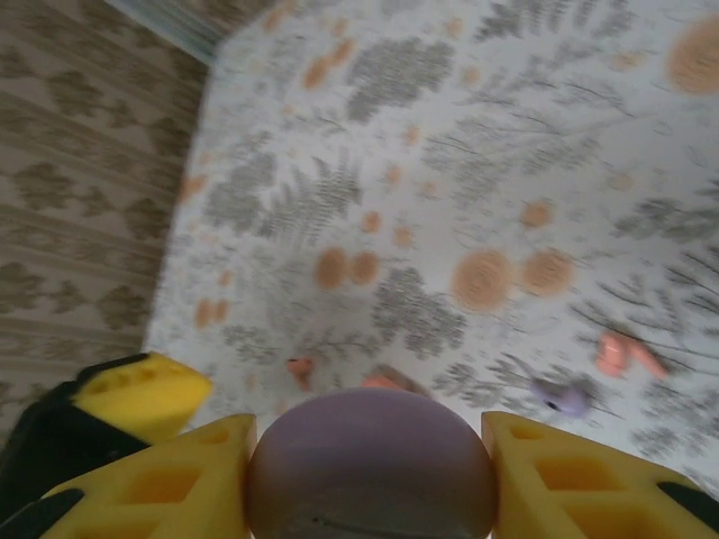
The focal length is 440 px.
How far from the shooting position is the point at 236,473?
7.3 cm

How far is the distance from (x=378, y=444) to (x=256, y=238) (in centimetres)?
43.2

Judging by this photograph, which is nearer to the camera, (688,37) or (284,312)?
(688,37)

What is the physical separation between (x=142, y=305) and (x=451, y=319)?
0.560m

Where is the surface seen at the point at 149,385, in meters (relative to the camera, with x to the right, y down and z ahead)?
(-0.104, 0.057, 0.212)

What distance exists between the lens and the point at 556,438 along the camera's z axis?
3.02 inches

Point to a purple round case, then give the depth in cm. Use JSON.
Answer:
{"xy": [371, 466], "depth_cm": 7.1}

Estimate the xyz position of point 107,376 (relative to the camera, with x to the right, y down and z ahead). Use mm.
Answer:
(-126, 53, 214)

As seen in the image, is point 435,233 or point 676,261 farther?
point 435,233

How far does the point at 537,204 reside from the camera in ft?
0.897

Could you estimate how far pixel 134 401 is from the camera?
0.686 feet

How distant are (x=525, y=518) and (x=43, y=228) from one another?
70.5 centimetres

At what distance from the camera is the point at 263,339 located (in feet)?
1.408

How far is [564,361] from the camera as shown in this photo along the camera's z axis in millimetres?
240

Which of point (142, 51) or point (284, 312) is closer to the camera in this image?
point (284, 312)

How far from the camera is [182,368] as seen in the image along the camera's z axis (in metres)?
0.220

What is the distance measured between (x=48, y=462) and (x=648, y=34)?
391 millimetres

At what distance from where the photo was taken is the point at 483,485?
75 millimetres
